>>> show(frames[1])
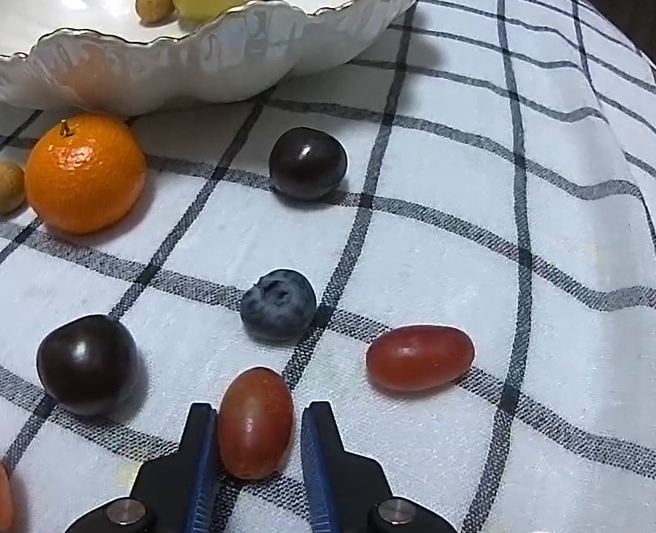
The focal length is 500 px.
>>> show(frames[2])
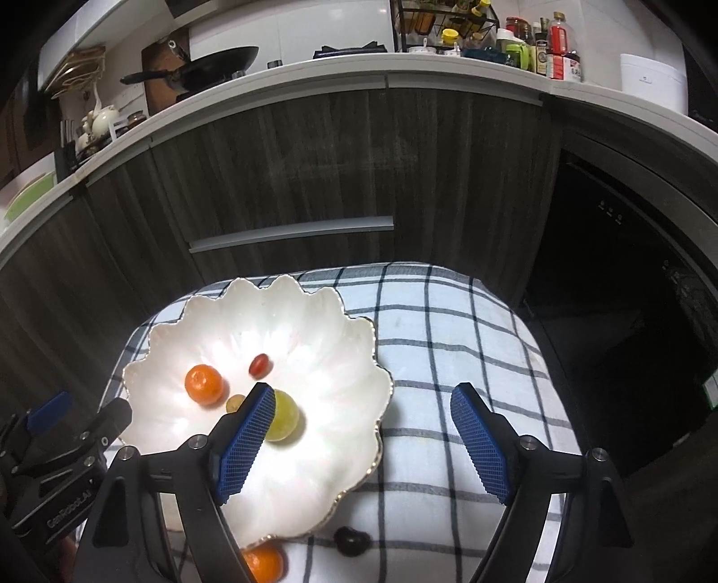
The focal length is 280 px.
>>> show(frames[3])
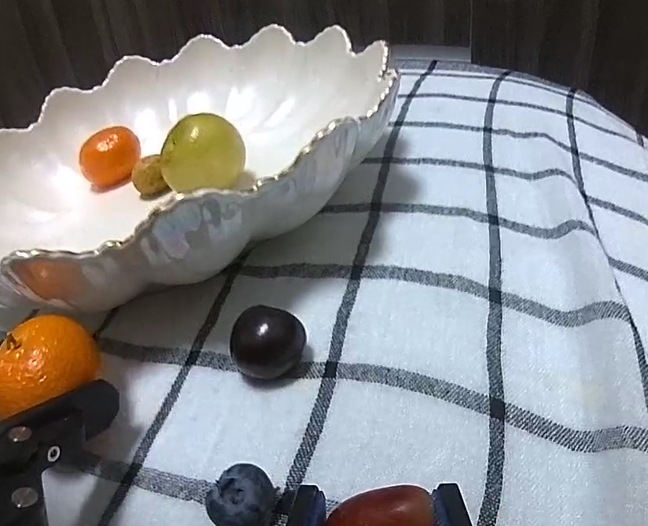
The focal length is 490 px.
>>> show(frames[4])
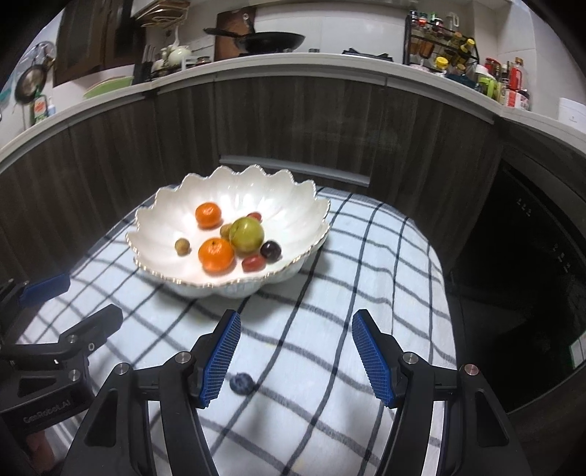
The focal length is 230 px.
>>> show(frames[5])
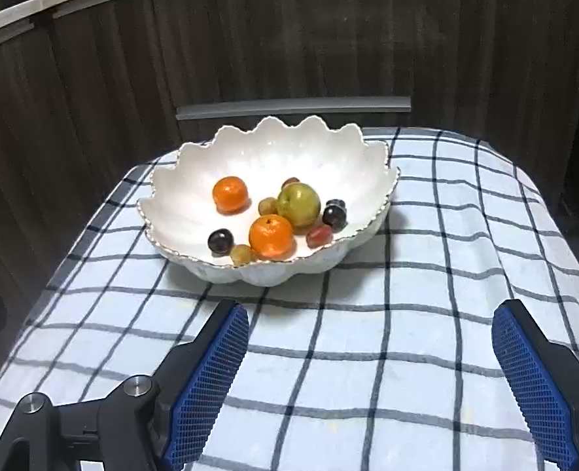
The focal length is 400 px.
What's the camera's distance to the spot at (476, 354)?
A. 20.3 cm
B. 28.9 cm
B
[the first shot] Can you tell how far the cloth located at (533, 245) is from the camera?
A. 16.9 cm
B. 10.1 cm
A
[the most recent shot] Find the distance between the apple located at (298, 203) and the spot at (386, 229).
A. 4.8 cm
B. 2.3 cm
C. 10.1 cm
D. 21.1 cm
C
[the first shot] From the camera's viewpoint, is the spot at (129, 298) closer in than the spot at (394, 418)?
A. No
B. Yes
A
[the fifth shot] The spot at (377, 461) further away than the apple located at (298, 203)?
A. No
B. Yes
A
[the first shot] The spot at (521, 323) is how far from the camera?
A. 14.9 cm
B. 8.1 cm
A
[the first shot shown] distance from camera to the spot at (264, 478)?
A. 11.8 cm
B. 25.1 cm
A
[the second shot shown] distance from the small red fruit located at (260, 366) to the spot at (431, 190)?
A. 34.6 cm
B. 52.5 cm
B
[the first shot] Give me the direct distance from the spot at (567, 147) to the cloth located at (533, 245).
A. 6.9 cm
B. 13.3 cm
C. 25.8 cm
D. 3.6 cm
A
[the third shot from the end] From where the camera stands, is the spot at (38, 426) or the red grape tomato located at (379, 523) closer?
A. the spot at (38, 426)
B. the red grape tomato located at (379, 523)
B
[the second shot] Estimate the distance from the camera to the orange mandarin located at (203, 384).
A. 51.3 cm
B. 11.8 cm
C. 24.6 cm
C
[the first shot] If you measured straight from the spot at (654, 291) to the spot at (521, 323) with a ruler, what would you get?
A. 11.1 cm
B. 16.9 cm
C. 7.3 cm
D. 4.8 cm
D
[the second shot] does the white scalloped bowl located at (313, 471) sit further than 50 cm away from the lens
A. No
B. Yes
A
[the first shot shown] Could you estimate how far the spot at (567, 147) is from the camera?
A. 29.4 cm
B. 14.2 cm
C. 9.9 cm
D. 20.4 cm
D
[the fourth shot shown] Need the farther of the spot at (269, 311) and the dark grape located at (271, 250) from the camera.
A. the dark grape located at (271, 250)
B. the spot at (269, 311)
A
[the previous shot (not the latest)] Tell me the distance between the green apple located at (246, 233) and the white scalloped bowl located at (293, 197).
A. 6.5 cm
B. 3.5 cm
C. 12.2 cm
C
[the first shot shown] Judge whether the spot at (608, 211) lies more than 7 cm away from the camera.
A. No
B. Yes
B
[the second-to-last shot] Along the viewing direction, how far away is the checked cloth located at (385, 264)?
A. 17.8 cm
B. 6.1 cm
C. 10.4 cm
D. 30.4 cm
D
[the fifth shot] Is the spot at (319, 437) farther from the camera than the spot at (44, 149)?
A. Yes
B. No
B
